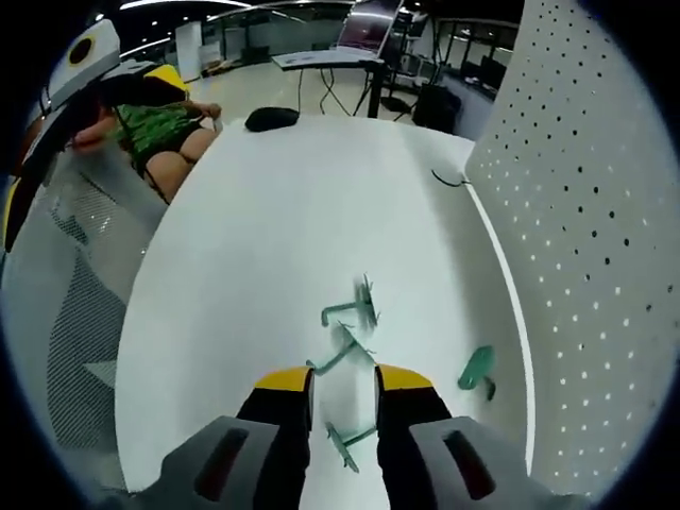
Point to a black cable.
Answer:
[451, 184]

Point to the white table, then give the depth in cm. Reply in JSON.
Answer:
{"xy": [266, 213], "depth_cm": 22.9}

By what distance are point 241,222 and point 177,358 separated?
0.151 metres

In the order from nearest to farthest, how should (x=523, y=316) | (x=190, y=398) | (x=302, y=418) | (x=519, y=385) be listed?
(x=302, y=418), (x=190, y=398), (x=519, y=385), (x=523, y=316)

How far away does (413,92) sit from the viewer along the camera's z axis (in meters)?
3.136

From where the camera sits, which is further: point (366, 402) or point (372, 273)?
point (372, 273)

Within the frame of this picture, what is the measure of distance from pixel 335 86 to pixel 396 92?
110.1 centimetres

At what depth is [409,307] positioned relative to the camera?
0.186 meters

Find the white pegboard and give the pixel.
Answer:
[595, 213]

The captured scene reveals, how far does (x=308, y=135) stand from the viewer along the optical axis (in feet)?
1.078

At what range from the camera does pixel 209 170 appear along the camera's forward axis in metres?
0.267

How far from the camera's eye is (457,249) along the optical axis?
0.227 meters

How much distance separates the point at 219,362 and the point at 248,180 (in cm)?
21.8

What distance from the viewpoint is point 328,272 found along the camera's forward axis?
19.8 cm

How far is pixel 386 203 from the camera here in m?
0.253

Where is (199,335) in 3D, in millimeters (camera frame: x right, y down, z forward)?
(-122, 61, 154)

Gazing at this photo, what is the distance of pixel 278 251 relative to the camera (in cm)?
20.5

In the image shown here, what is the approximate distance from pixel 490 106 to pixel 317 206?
2.113 metres

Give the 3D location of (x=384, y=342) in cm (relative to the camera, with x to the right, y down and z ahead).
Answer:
(3.2, 6.4, 16.9)

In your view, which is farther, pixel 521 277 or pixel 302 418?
pixel 521 277
